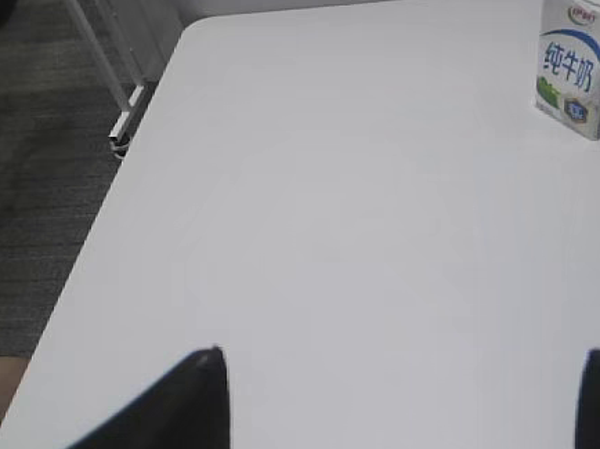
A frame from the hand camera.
Say whether the small upright white-and-blue milk carton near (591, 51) is less than 85 cm from the pincer tips.
(1) Yes
(2) No
-> 1
